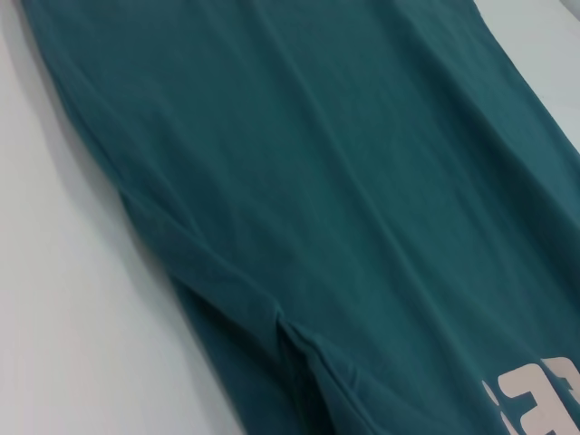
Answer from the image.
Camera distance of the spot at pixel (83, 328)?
The spot at pixel (83, 328) has a depth from the camera of 20.3cm.

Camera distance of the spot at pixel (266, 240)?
The spot at pixel (266, 240) has a depth from the camera of 26.8cm.

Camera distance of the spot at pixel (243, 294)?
The spot at pixel (243, 294) has a depth from the camera of 23.6cm.

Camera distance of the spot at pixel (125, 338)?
The spot at pixel (125, 338) has a depth from the camera of 20.8cm.

